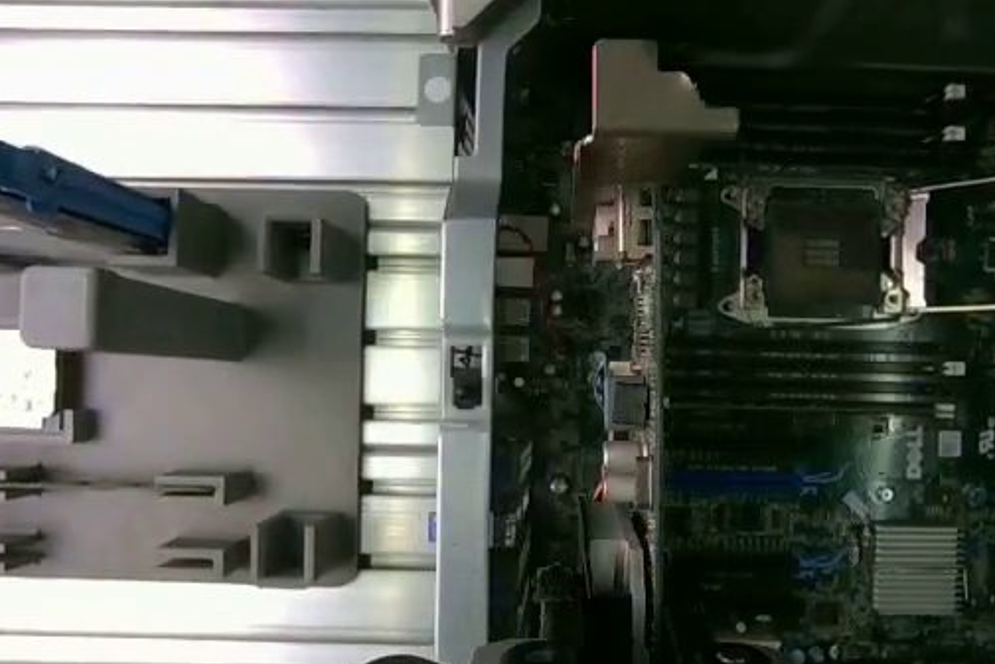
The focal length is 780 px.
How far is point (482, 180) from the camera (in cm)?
25.6
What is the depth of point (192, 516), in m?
0.398
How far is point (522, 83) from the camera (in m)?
0.313
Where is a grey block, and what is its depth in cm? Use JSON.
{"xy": [76, 307], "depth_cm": 26.5}
